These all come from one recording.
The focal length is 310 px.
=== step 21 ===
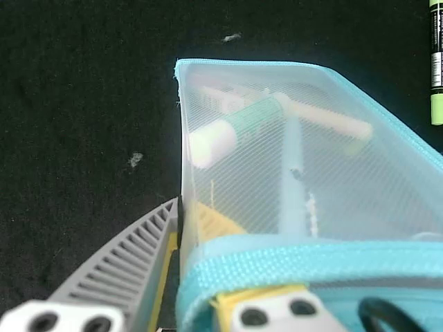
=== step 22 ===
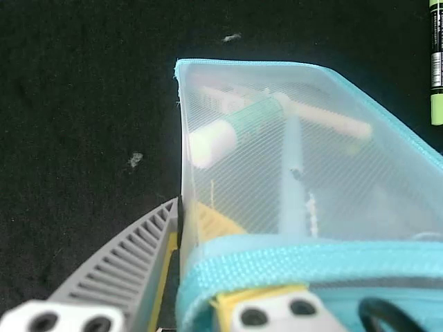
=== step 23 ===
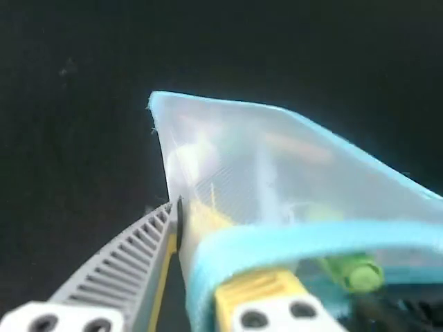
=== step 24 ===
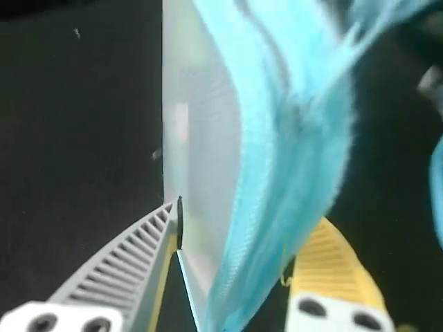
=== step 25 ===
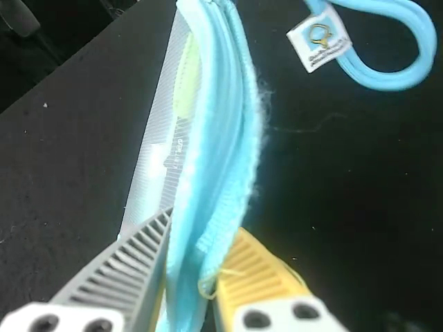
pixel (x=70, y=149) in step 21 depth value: 26.6 cm.
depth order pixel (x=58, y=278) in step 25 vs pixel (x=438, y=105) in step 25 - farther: Pixel (x=58, y=278) in step 25.
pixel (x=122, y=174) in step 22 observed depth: 26.2 cm.
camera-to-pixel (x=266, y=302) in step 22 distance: 6.5 cm.
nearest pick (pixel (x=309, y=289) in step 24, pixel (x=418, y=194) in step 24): Pixel (x=309, y=289) in step 24.
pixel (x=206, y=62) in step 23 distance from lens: 41.7 cm.
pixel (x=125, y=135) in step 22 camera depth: 26.5 cm.
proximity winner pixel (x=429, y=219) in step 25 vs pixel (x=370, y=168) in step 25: Pixel (x=429, y=219) in step 25.
